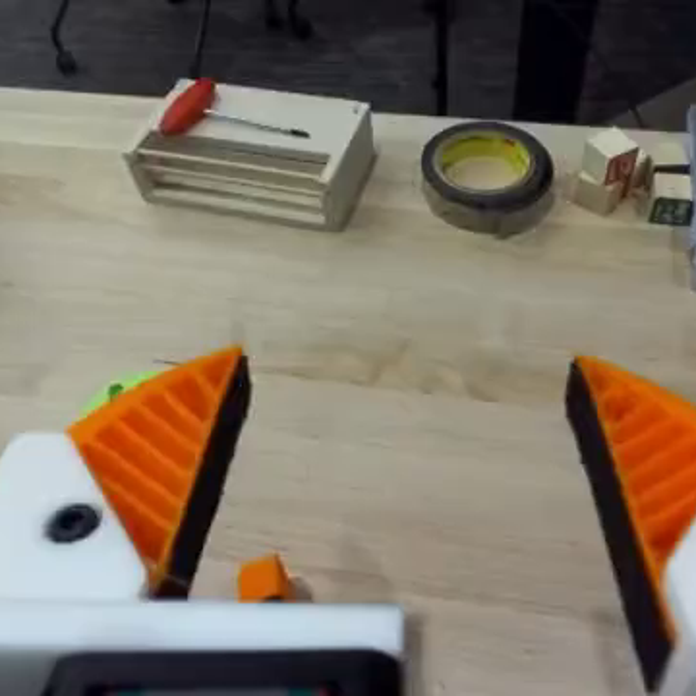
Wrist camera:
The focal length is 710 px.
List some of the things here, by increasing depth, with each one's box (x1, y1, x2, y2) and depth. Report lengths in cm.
orange plastic block: [238, 553, 294, 601], 34.1 cm
wooden block: [582, 128, 638, 186], 54.6 cm
wooden block: [642, 172, 694, 226], 55.9 cm
wooden block: [572, 172, 626, 215], 58.2 cm
white wooden box: [124, 79, 375, 230], 58.6 cm
wooden block: [626, 149, 653, 195], 59.0 cm
red screwdriver: [159, 77, 309, 139], 60.0 cm
roll of tape: [421, 122, 555, 236], 62.0 cm

